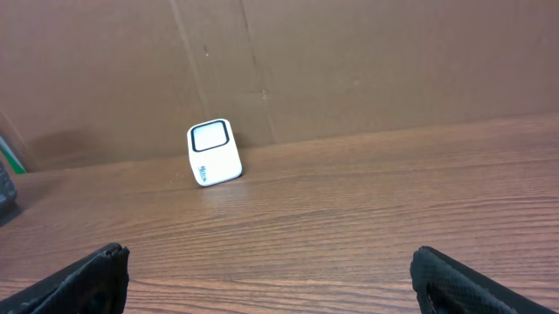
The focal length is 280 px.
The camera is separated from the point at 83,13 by 23.9 in.
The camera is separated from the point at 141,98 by 26.6 in.
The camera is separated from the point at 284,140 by 25.6 in.
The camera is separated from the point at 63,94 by 28.3 in.
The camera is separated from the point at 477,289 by 2.6 in.
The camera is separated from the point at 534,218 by 12.3 in.
